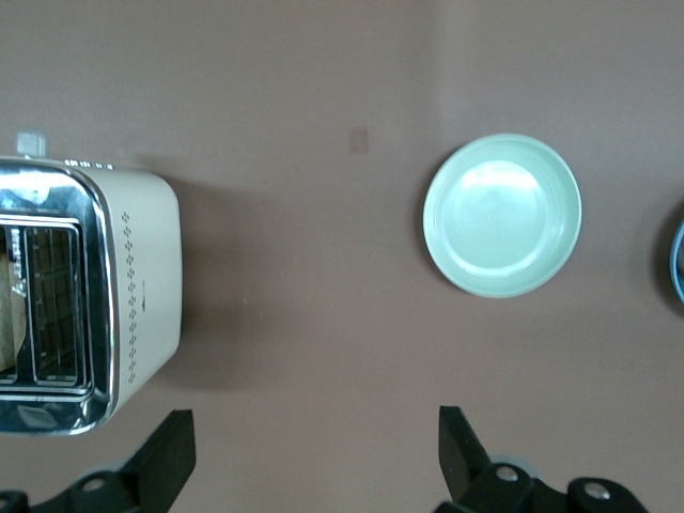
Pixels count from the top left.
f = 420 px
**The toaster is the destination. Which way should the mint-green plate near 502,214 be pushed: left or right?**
left

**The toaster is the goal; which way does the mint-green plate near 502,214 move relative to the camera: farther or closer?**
closer

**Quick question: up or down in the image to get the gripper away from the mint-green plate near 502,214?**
down

